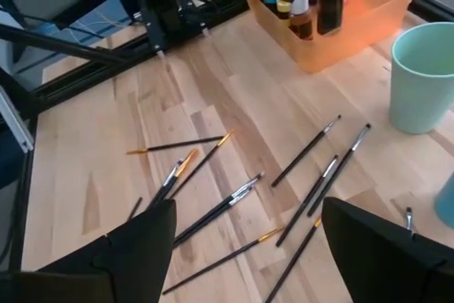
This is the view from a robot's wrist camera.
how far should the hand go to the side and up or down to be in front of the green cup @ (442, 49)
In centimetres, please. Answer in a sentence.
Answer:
The planar move that aligns the end effector with the green cup is 23 cm to the right and 6 cm up.
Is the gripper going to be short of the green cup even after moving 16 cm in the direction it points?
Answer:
Yes
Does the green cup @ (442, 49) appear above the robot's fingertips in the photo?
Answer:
Yes.
